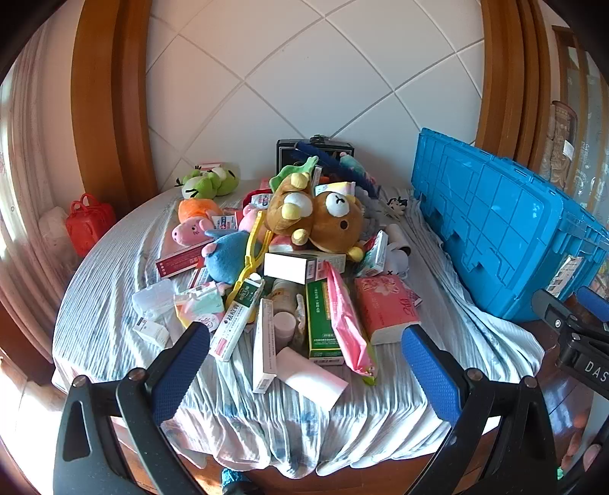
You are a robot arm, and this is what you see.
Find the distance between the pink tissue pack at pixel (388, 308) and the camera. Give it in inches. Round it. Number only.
13

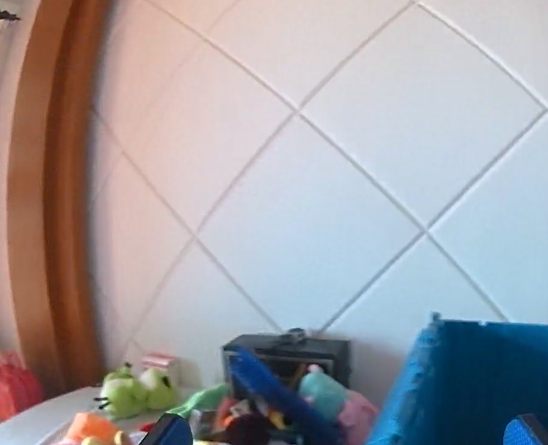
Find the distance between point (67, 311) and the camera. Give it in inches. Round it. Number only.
43

